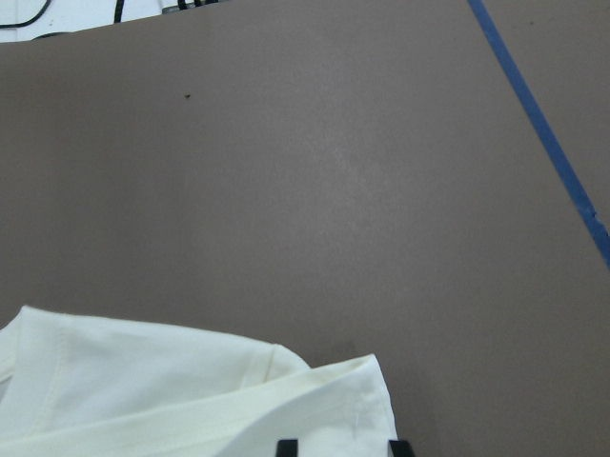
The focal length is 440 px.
Prompt: How far back from the lens is the spot at <502, 185>, in centimetres? Format: JSON
Response: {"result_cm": 26.2}

Prompt: Identify the one closer to the camera: the spot at <209, 368> or the spot at <223, 165>. Format: JSON
Response: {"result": "spot at <209, 368>"}

Prompt: What is the distance between the spot at <186, 41> and the spot at <502, 185>, measured point to point, in centimetres? Format: JSON
Response: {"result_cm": 23.2}

Prompt: Compute the depth of the spot at <186, 41> in camera coordinates. In centimetres, please. Format: JSON
Response: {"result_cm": 30.9}

